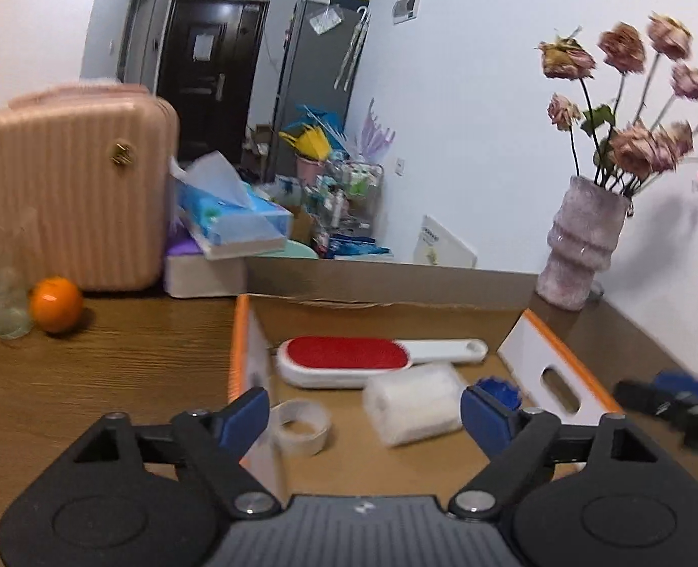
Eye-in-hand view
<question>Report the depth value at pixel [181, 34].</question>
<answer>133.1 in</answer>
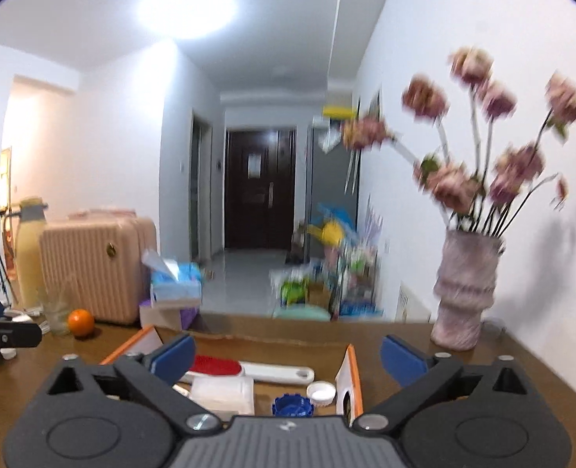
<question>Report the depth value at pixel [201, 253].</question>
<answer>161.1 in</answer>
